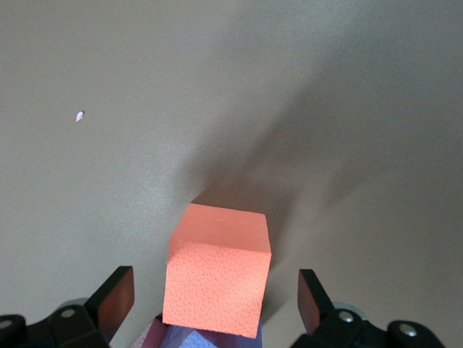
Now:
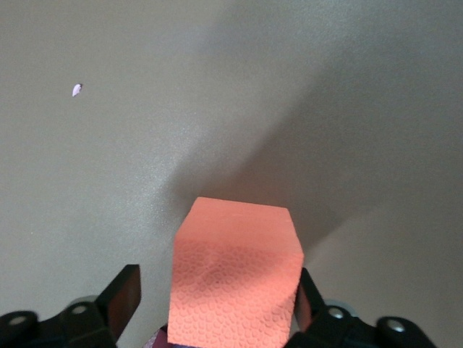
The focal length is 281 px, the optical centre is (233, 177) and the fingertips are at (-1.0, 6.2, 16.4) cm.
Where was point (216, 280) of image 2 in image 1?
[202, 272]
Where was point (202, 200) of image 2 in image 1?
[193, 206]
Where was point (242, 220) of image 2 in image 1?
[223, 223]
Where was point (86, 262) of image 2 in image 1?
[90, 261]
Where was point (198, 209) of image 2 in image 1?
[189, 215]
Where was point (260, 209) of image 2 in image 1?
[242, 215]
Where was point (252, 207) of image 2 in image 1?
[234, 213]
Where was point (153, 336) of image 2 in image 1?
[149, 324]
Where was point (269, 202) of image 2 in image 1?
[252, 208]
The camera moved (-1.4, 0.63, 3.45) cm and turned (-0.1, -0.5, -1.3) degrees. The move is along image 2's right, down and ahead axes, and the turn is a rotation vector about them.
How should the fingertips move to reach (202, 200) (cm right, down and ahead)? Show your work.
Match in image 1: (193, 206)
Lens distortion: small
Without the rotation = (193, 206) rotated by (0.1, 0.5, 1.3) degrees = (195, 205)
Disparity in x = 195 - 202 = -7 px, too small to triangulate
Depth by eye ≈ 18.1 cm
Right of the camera = (x - centre x) · depth / focal length = (202 - 233) · 18.1 / 281 = -2.0 cm
Down from the camera = (y - centre y) · depth / focal length = (200 - 177) · 18.1 / 281 = 1.5 cm
From the fingertips = (right, down, depth) - fingertips = (-2.0, 1.5, 18.1) - (-1.0, 6.2, 16.4) = (-1.0, -4.7, 1.7) cm
Would the fingertips close on that exact spot? no
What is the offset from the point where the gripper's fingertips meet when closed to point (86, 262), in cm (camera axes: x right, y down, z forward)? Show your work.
Match in image 1: (90, 261)
Lens distortion: small
Without the rotation = (90, 261) rotated by (0.1, 0.5, 1.3) degrees = (91, 257)
Disparity in x = 91 - 86 = 5 px, too small to triangulate
Depth by eye ≈ 20.5 cm
Right of the camera ≈ -10.9 cm
Down from the camera ≈ 6.2 cm
From the fingertips = (right, down, depth) - fingertips = (-10.9, 6.2, 20.5) - (-1.0, 6.2, 16.4) = (-9.9, 0.0, 4.1) cm
Would the fingertips close on that exact spot? no
